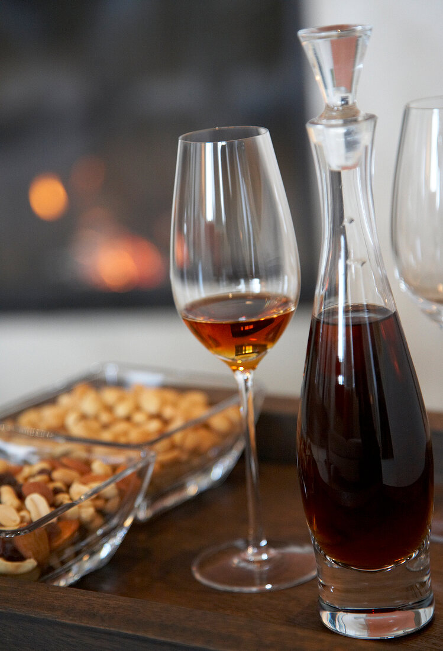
When the wine glass at pixel [239, 308] is compared to the wine glass foot at pixel [255, 566], the one with the greater longest dimension is the wine glass.
Comparing the decanter stopper at pixel [337, 64] and the wine glass at pixel [239, 308], the more distant object is the wine glass.
Judging from the image, the glass decanter at pixel [361, 384] is about 11.5 inches long.
Given the glass decanter at pixel [361, 384] and the wine glass foot at pixel [255, 566], the farther one from the lens is the wine glass foot.
The width across the wine glass at pixel [239, 308] works out to 2.6 inches.
